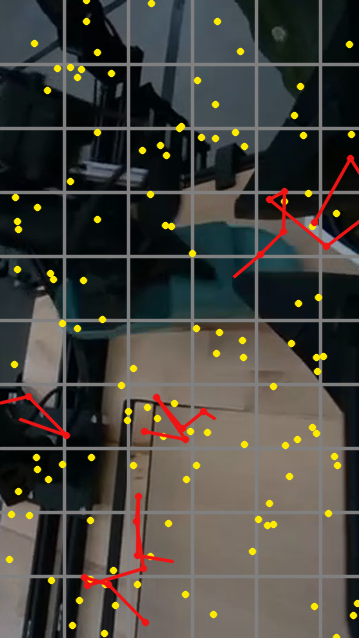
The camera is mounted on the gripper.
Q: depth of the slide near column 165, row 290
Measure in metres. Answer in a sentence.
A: The camera is 0.389m from the slide near column 165, row 290.
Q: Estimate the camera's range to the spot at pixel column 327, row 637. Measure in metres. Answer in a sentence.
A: It's 0.252m away.
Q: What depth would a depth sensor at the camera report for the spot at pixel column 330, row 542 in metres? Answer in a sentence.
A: I'd estimate 0.260m.
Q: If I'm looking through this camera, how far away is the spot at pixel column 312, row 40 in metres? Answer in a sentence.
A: It's roughly 0.167m from the lens.
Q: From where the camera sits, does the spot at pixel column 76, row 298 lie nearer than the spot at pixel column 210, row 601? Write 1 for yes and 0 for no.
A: 0
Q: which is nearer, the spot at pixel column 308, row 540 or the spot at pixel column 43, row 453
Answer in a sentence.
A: The spot at pixel column 308, row 540 is closer.
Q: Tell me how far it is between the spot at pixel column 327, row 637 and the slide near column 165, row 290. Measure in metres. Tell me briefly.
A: Roughly 0.257m.
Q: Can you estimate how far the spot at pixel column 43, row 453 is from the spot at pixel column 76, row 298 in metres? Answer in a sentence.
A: They're about 0.283m apart.
